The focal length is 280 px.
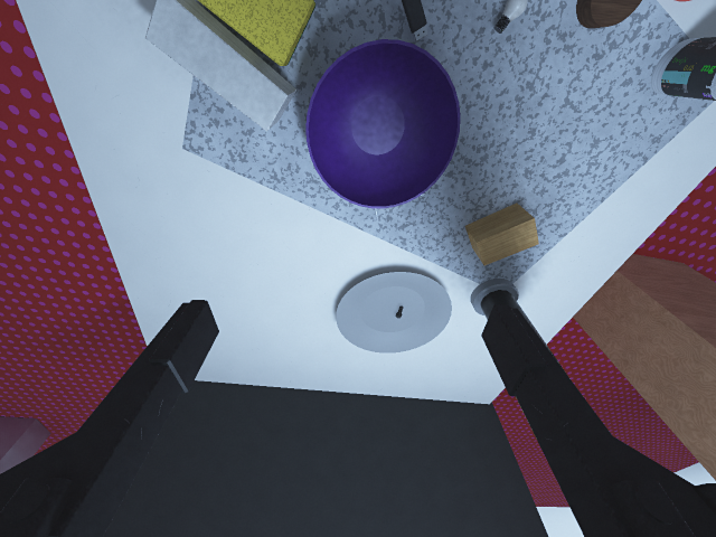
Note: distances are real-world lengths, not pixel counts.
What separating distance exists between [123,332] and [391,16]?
6.484 feet

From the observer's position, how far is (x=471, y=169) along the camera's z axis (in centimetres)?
42.3

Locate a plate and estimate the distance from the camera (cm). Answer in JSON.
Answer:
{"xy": [380, 307], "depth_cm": 58.7}

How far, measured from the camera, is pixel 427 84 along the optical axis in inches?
12.97

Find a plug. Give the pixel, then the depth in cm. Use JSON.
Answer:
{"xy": [415, 18], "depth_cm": 31.1}

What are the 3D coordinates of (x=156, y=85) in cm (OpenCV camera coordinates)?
(-25.2, -22.8, 34.9)

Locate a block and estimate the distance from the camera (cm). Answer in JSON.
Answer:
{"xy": [219, 59], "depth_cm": 27.9}

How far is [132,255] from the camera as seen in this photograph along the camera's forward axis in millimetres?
497

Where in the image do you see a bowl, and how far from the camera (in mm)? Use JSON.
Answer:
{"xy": [383, 123], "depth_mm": 378}

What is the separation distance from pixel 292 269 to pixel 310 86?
0.968 ft

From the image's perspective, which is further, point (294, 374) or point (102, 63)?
point (294, 374)

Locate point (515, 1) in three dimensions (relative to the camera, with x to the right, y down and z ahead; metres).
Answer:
(0.168, -0.284, 0.298)

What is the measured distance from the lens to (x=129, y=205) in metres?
0.441

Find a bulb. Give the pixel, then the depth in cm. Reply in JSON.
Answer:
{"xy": [510, 13], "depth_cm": 30.5}

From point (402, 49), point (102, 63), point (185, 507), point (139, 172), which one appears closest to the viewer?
point (402, 49)

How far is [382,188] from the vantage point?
402mm

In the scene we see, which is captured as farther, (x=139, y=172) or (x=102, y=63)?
(x=139, y=172)

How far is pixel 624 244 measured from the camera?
0.515 metres

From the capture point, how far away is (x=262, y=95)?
0.298 m

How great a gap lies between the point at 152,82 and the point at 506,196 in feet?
1.698

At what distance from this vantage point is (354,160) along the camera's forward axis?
40.0cm

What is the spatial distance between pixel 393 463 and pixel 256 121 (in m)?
0.758
